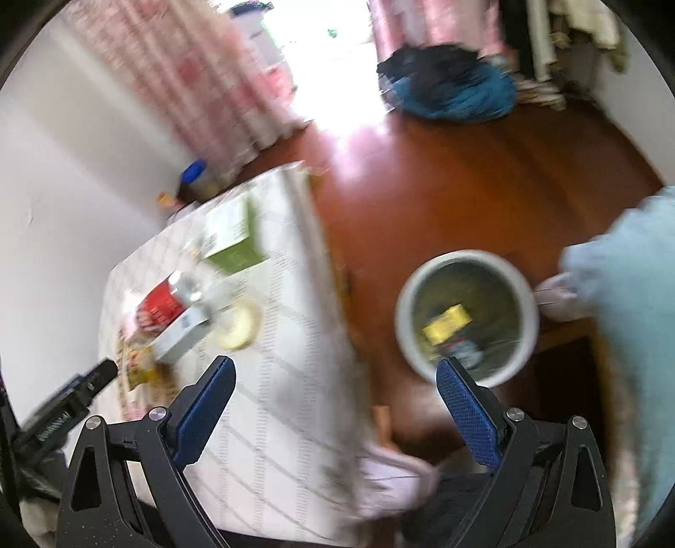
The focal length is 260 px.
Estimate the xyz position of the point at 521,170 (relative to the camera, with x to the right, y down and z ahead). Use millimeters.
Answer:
(697, -430, 730)

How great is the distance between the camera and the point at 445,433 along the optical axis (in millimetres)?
548

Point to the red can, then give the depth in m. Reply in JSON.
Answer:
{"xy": [163, 308], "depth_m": 0.306}

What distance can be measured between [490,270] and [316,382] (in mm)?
367

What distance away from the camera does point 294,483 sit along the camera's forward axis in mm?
226

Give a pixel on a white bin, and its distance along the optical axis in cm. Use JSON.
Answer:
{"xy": [466, 312], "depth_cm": 58.8}

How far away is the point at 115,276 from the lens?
1.591 feet

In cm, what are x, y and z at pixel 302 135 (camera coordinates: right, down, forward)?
(-16.8, -73.0, 112.2)

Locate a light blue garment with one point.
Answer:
(629, 316)

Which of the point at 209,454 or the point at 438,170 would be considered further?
the point at 438,170

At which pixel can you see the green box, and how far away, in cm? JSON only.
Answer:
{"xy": [234, 236], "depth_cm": 30.1}

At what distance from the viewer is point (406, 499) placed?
26.4 centimetres

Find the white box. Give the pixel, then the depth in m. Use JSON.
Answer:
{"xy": [182, 337], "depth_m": 0.306}

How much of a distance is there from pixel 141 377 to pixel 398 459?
1.386 ft

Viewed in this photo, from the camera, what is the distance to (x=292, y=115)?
1060 millimetres

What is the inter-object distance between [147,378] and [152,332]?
0.074 metres

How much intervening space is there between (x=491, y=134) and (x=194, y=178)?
1.340m

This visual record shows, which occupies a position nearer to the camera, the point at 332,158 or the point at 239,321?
the point at 239,321

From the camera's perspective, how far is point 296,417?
0.840 ft

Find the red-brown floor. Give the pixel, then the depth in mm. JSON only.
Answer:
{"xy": [443, 190], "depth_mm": 798}

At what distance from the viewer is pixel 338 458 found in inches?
9.43

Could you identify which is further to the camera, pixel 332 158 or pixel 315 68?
pixel 315 68

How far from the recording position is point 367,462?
0.316 meters
